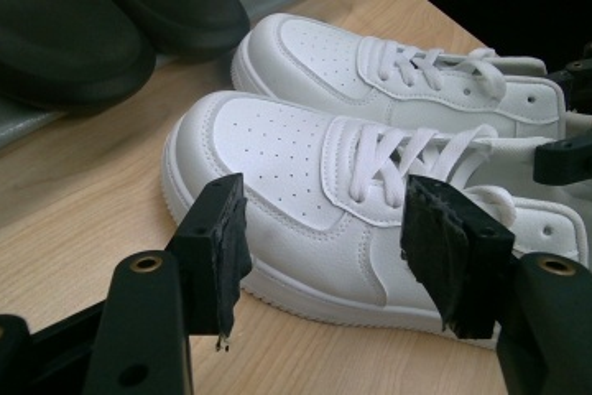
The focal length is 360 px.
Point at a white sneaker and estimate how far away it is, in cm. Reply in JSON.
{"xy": [324, 176], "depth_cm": 16.3}
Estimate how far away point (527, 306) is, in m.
0.065
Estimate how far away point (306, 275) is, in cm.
16.2
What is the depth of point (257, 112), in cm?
17.8
